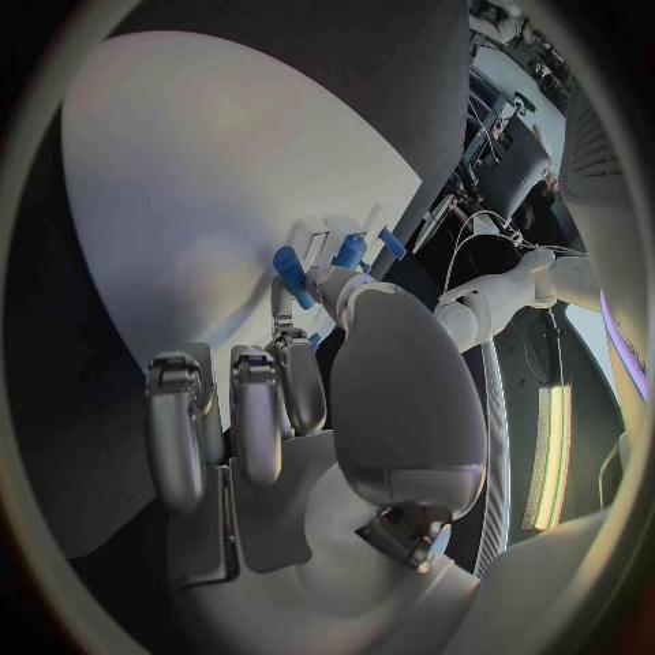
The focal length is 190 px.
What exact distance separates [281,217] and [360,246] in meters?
0.07

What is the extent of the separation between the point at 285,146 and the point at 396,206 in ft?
0.73

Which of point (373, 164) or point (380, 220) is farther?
point (380, 220)

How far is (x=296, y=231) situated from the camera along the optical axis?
11.5 cm

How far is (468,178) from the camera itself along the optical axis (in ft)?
1.55

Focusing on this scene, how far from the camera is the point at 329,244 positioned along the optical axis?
13.0 cm

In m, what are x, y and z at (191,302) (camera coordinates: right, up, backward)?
(-0.068, 0.010, -0.081)

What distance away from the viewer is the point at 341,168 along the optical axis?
0.343 ft

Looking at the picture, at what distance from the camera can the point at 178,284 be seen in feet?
0.22

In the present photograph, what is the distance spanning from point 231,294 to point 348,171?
10.4cm

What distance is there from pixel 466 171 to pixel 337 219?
0.73 meters

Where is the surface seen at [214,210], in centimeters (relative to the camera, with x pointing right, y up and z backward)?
(-4.5, 3.9, -6.3)

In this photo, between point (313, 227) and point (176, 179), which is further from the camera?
point (313, 227)

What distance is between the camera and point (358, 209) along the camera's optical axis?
0.521 ft

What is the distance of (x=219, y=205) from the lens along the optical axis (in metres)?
0.06

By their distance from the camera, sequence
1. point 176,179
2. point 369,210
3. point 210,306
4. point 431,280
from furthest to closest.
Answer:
1. point 431,280
2. point 369,210
3. point 210,306
4. point 176,179

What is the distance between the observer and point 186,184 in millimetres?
46

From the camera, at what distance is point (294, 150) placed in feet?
0.23

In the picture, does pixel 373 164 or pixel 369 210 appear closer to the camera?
pixel 373 164

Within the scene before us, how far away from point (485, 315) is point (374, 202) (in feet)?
1.04

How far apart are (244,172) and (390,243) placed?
21.6 cm

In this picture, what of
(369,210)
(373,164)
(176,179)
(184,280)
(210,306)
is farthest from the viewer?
(369,210)

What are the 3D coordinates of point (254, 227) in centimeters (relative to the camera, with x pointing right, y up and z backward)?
(-3.5, 4.1, -8.6)
